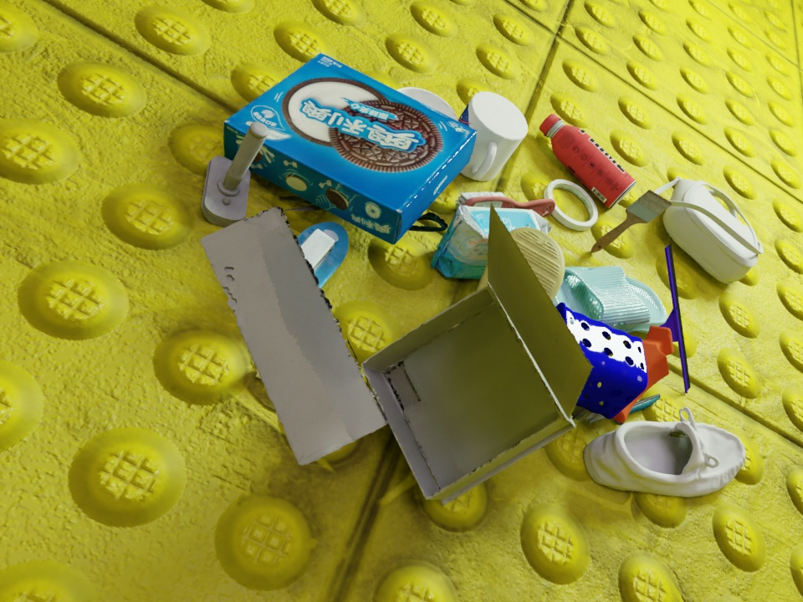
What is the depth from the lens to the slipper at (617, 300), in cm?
103.5
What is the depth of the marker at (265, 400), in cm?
77.6
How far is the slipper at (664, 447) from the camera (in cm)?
96.3
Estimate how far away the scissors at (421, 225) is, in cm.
95.0
